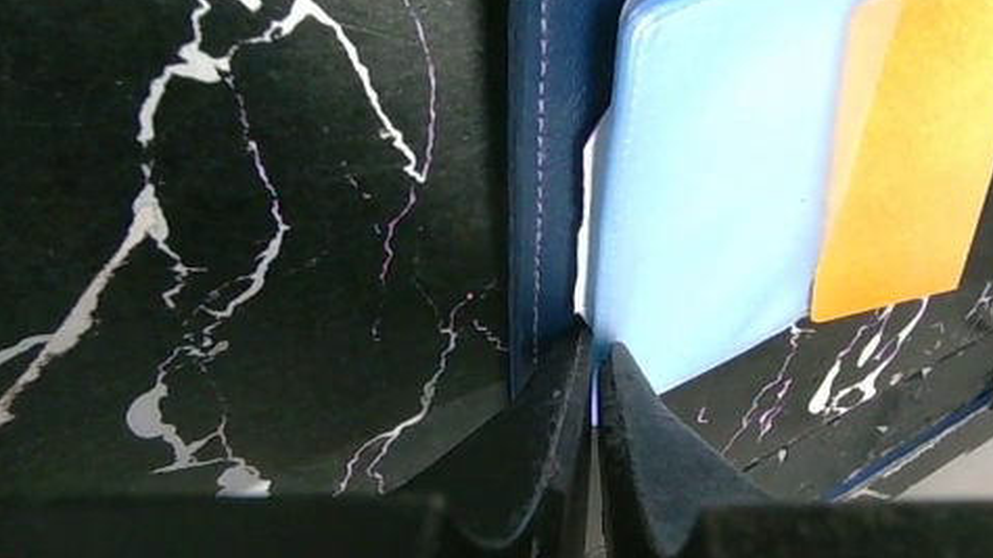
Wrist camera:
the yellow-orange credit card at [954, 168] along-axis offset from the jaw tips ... 31 millimeters
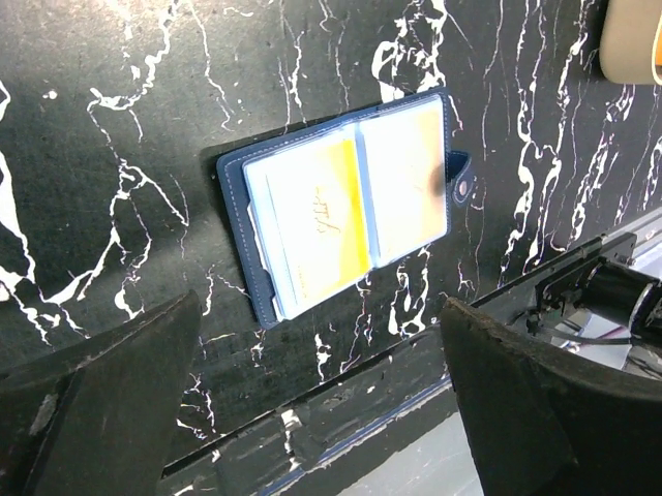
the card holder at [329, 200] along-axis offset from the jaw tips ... 82 millimeters
